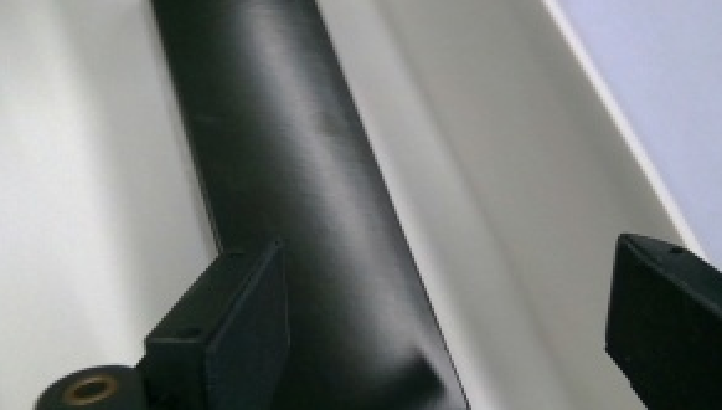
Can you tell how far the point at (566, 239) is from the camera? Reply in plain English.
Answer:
18 centimeters from the camera.
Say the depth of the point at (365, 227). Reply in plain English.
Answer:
Close to 15 centimeters.
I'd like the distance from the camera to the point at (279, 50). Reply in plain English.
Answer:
16 centimeters or so.
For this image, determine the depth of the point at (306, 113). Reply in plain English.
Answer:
Roughly 16 centimeters.
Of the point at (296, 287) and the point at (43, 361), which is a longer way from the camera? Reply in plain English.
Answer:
I'd go with the point at (43, 361).
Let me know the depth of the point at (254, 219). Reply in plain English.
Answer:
The depth is 14 centimeters.
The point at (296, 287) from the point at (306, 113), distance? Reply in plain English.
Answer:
The distance is about 5 centimeters.
